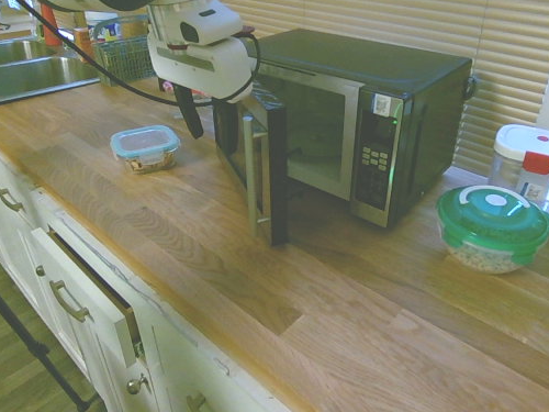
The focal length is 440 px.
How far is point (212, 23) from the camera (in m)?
0.53
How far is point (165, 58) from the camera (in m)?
0.64
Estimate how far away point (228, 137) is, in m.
0.64
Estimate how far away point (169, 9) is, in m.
0.54
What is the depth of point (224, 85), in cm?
56.0
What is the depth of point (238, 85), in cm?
55.8
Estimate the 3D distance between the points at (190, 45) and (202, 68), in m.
0.04
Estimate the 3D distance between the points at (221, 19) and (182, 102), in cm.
18.2
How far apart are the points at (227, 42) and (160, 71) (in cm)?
17.0
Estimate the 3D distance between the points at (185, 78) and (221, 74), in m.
0.10
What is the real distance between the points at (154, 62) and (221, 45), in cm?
17.6
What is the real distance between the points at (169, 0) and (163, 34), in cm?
4.7
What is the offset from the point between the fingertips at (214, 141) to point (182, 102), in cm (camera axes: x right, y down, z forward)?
-4.8, -5.9, -1.1
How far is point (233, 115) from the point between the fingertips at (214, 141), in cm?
8.1
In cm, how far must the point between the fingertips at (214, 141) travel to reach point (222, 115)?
8.4
